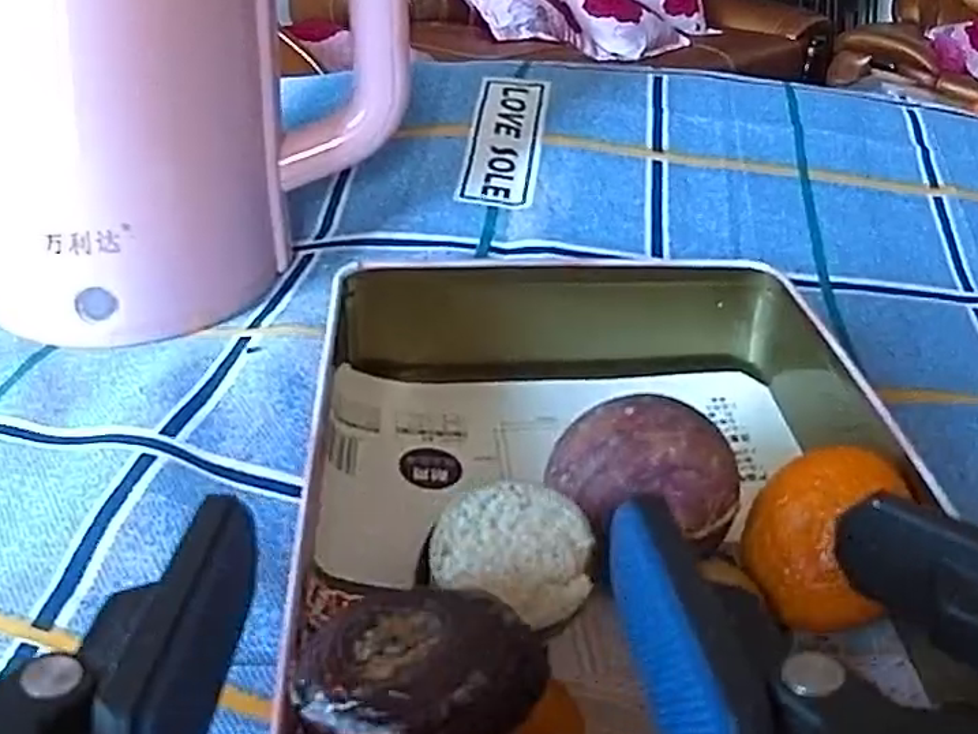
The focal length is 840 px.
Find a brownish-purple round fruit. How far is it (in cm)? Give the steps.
Position in the image: (640, 444)
Edges: (546, 466), (738, 472)
Size in pixels = sqrt((738 - 546)**2 + (472 - 466)**2) = 192 px
True size ~ 4.7 cm
Distance from the camera = focal length * true size / size in pixels = 840 * 4.7 / 192 = 20.6 cm
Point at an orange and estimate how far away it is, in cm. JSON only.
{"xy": [791, 524], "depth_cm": 17.9}
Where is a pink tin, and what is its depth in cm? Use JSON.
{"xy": [450, 377], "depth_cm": 28.3}
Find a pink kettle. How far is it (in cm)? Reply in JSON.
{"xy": [131, 167], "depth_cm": 28.4}
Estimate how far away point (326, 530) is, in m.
0.214
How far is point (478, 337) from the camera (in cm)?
28.2
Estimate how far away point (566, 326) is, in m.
0.281
